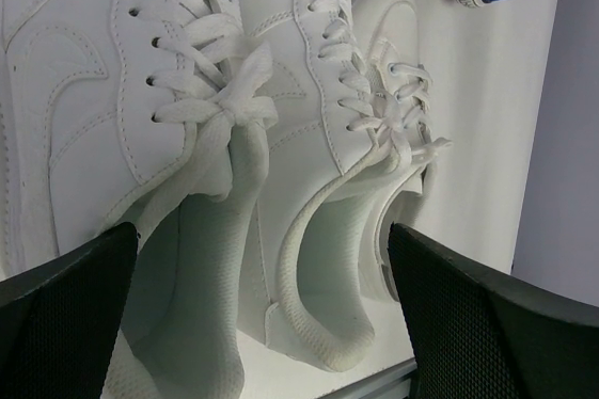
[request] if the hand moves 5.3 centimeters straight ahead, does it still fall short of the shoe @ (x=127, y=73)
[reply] No.
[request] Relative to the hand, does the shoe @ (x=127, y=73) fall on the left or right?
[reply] Left.
